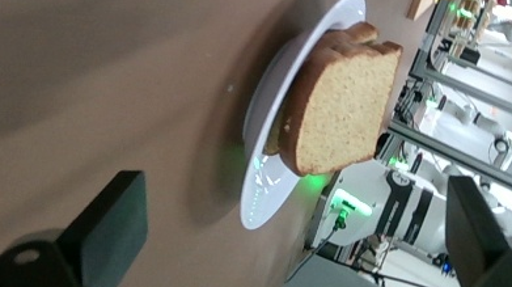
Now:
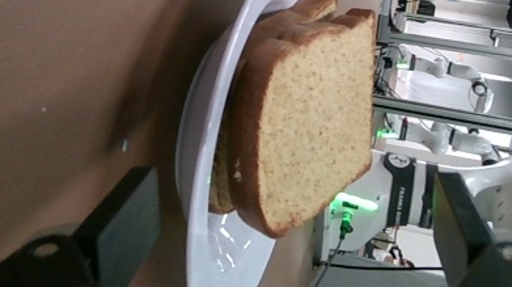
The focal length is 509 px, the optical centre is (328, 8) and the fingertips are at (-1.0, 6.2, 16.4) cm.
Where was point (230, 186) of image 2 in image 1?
[279, 135]
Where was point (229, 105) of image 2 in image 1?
[293, 82]
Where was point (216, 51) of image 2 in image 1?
[293, 47]
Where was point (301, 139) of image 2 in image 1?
[331, 118]
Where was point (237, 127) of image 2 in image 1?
[294, 98]
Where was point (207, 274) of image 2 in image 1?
[251, 191]
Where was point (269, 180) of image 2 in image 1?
[305, 136]
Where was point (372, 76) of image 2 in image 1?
[395, 99]
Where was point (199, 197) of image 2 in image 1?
[265, 132]
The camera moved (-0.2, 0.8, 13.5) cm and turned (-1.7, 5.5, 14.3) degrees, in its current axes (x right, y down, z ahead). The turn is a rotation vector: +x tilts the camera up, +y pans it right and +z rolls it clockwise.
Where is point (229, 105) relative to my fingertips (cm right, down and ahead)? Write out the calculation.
Same point in image 1: (293, 82)
Lens distortion: small
Without the rotation = (293, 82) rotated by (1.7, -5.5, -14.3) degrees = (262, 80)
Disparity in x = 262 - 229 = 33 px
Pixels from centre = 262 - 328 = -66 px
Depth = (focal length * move right - pixels from centre * move ahead) / disparity = (509 * (-0.2) - (-66) * 13.5) / 33 = (-101.8 - (-891)) / 33 = 789.2 / 33 = 23.9 cm
Right of the camera = (x - centre x) * depth / focal length = (229 - 328) * 23.9 / 509 = -4.6 cm
Down from the camera = (y - centre y) * depth / focal length = (105 - 8) * 23.9 / 509 = 4.6 cm
From the fingertips = (right, down, depth) - fingertips = (-4.6, 4.6, 23.9) - (-1.0, 6.2, 16.4) = (-3.6, -1.6, 7.5) cm
Is that point where the fingertips would close? no
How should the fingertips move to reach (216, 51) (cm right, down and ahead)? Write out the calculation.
Same point in image 1: (293, 47)
Lens distortion: small
Without the rotation = (293, 47) rotated by (1.7, -5.5, -14.3) degrees = (253, 46)
Disparity in x = 253 - 216 = 37 px
Pixels from centre = 253 - 328 = -75 px
Depth = (focal length * move right - pixels from centre * move ahead) / disparity = (509 * (-0.2) - (-75) * 13.5) / 37 = (-101.8 - (-1012.5)) / 37 = 910.7 / 37 = 24.6 cm
Right of the camera = (x - centre x) * depth / focal length = (216 - 328) * 24.6 / 509 = -5.4 cm
Down from the camera = (y - centre y) * depth / focal length = (51 - 8) * 24.6 / 509 = 2.1 cm
From the fingertips = (right, down, depth) - fingertips = (-5.4, 2.1, 24.6) - (-1.0, 6.2, 16.4) = (-4.4, -4.1, 8.2) cm
Is that point where the fingertips would close? no
